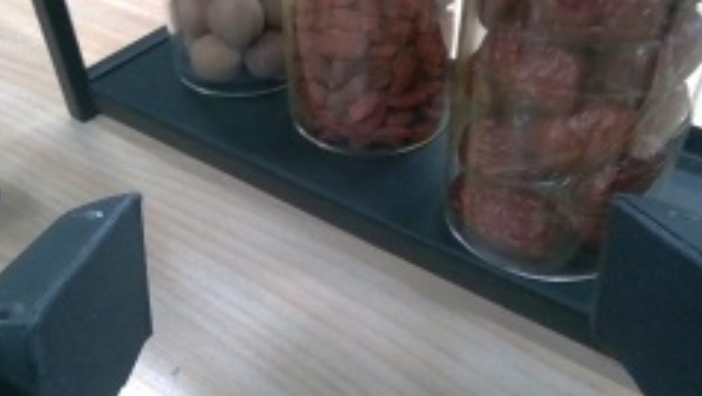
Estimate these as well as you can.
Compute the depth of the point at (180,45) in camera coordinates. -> It's roughly 253 millimetres from the lens.
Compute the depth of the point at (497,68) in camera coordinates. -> It's roughly 161 millimetres from the lens.
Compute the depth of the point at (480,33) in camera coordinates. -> It's roughly 162 millimetres from the lens.
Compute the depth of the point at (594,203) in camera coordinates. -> It's roughly 174 millimetres from the lens.
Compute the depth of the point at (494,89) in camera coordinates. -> It's roughly 165 millimetres from the lens.
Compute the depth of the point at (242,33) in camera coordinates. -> It's roughly 241 millimetres from the lens.
